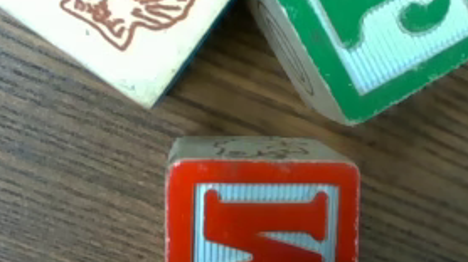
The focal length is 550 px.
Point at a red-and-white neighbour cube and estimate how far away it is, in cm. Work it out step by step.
Location: (261, 190)
Edges: (167, 243), (356, 243)
Span in pixels = 356 − 167 = 189 px
Actual span ≈ 2.9 cm
Depth = focal length × actual span / span in pixels = 550 × 2.9 / 189 = 8.4 cm
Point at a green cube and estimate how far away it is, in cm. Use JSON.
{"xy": [371, 5], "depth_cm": 8.3}
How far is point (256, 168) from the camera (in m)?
0.083
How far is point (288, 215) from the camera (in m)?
0.084
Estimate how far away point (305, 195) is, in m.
0.084
